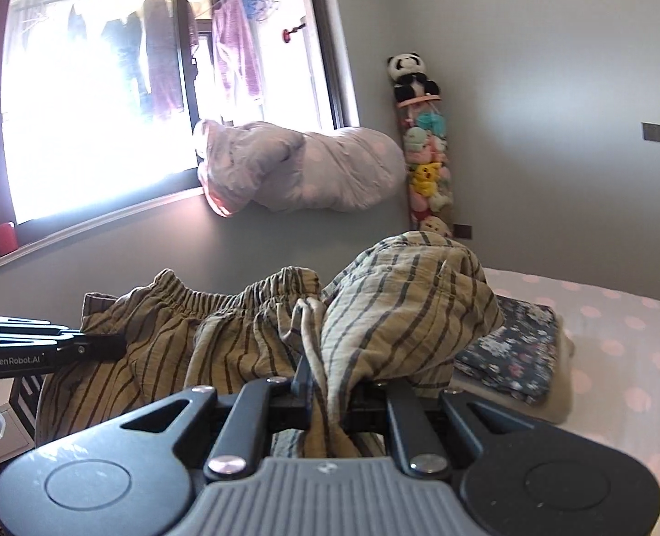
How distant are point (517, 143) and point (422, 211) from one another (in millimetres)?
703

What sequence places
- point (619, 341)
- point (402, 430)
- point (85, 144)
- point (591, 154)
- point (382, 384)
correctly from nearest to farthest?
point (402, 430)
point (382, 384)
point (619, 341)
point (85, 144)
point (591, 154)

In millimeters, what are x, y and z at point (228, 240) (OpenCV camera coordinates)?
(-398, -109, 1305)

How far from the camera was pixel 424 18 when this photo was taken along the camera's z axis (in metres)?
1.619

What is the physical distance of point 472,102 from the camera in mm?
1655

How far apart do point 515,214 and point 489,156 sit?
0.353 m

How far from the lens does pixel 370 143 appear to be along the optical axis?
1.615m

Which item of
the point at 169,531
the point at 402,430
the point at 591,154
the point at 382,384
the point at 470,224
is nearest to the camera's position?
the point at 169,531

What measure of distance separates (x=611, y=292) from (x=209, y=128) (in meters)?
1.469

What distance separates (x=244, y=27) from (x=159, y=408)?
8.313ft

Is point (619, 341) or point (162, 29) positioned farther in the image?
point (162, 29)

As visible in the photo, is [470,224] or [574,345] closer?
[574,345]

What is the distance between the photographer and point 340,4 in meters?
1.470

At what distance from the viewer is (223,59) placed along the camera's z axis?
1993 millimetres

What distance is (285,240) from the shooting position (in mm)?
1494

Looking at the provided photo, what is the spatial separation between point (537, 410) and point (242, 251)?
1.179 metres

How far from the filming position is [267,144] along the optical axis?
1.050 m

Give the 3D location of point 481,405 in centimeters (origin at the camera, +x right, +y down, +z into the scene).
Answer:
(3.8, 3.4, 7.5)

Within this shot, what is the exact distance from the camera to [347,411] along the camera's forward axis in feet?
0.287

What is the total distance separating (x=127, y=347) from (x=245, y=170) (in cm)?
91.1

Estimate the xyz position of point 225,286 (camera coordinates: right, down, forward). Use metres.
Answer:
(-0.419, 0.072, 1.329)

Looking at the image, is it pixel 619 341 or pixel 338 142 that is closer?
pixel 619 341

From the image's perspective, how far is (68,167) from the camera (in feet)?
3.083
